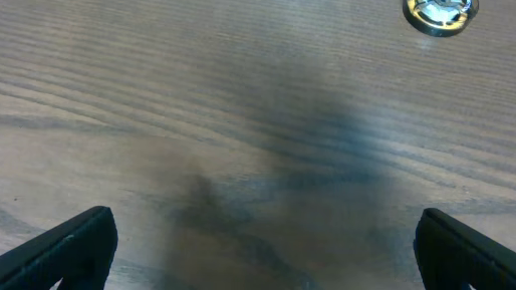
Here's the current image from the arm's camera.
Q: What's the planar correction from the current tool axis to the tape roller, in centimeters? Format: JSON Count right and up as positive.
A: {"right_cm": 12.3, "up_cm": 4.2}
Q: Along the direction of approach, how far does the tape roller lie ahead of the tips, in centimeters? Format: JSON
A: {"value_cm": 16.5}
